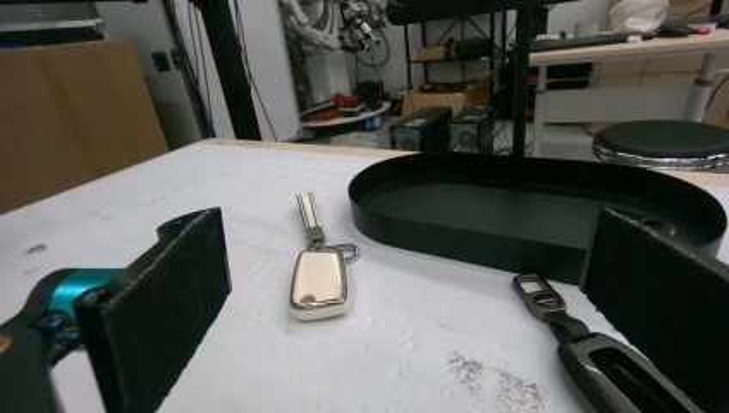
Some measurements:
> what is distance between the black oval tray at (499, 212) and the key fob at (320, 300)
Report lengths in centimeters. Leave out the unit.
19.1
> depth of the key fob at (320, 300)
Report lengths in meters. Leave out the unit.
0.248
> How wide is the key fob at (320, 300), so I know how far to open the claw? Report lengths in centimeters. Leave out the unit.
3.9
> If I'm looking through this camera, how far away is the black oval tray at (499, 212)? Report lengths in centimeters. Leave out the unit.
34.6
